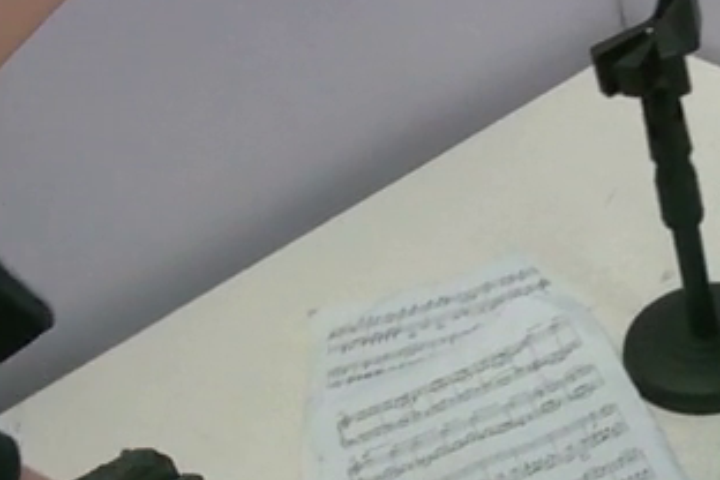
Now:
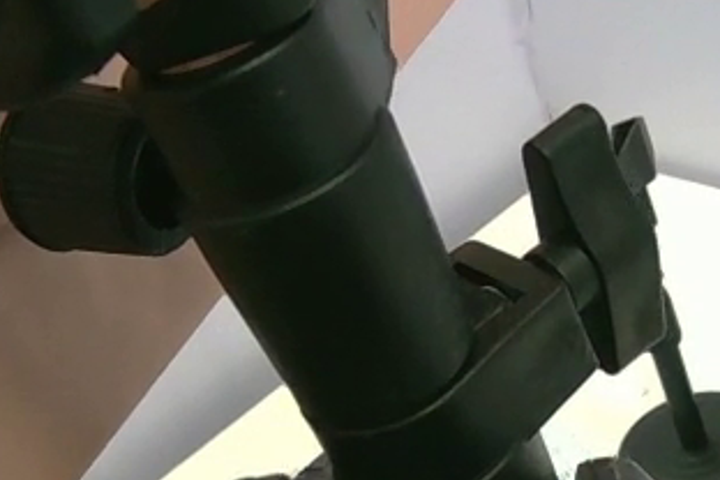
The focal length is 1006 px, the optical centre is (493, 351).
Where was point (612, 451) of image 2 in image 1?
[621, 334]
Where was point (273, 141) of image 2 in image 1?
moved
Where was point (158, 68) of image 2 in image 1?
moved
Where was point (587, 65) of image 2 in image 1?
out of view
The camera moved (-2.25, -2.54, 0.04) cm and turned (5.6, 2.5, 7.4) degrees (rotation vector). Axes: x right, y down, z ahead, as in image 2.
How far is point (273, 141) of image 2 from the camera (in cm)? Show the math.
Match in image 1: it moved, so can't triangulate
Depth: about 9.4 cm
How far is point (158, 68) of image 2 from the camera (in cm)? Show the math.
Match in image 1: it moved, so can't triangulate
Depth: about 9.1 cm
